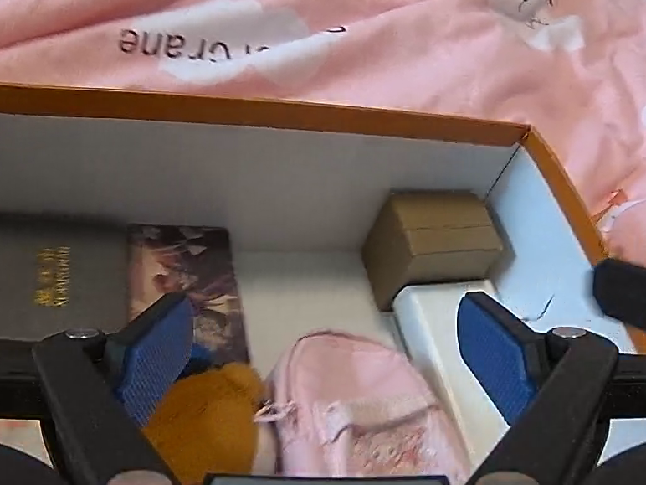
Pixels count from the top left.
(1) If the orange plush toy and the pink pouch were accidentally swapped, on which side of the orange plush toy would the pink pouch then be, left or right?
Solution: left
(2) Treating the picture as a map oriented with north at the top, which is further south: the orange plush toy or the black book?
Solution: the orange plush toy
(3) Tallying items from right to left across the image, does the pink pouch get tallied before the black book?
Solution: yes
(4) If the image is read out row by row starting from the top, is the black book reached before the orange plush toy?
Solution: yes
(5) Which way should the camera pan to push the picture-covered flat box near (191, 265) further from the centre of the view, left or right?
Solution: right
